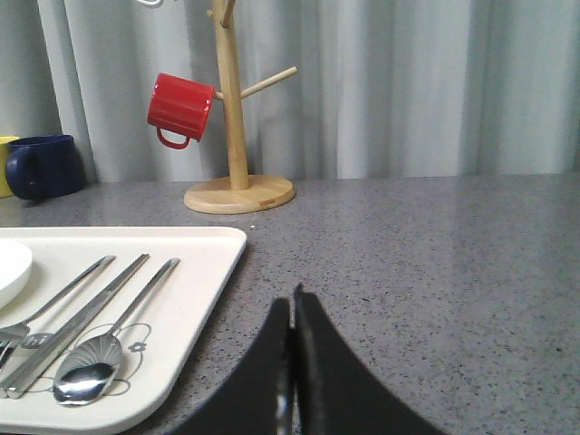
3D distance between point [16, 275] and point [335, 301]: 10.5 inches.
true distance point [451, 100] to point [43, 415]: 23.0 inches.
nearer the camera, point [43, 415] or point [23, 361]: Point [43, 415].
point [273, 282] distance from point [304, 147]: 13.5 inches.
